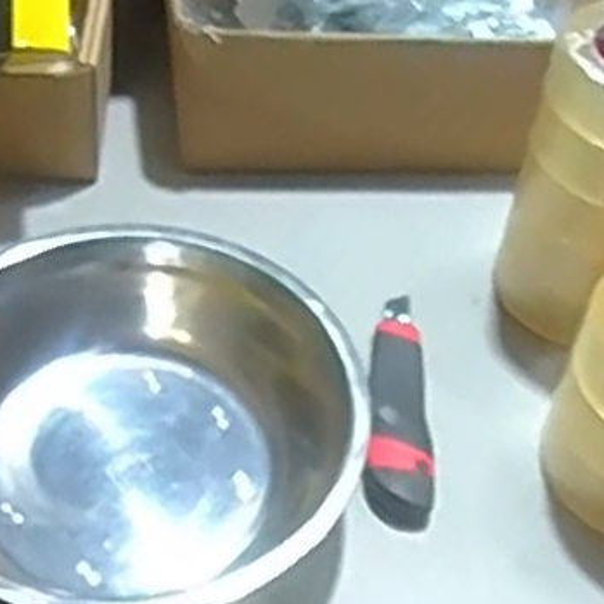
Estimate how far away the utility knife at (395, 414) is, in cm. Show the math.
Edge pixels: (399, 296), (399, 531)
True span parallel to the image plane ≈ 14.2 cm
Span in pixels = 531 − 296 = 235 px
Focal length ≈ 1150 px
Depth = focal length × true span / span in pixels = 1150 × 14.2 / 235 = 69.5 cm
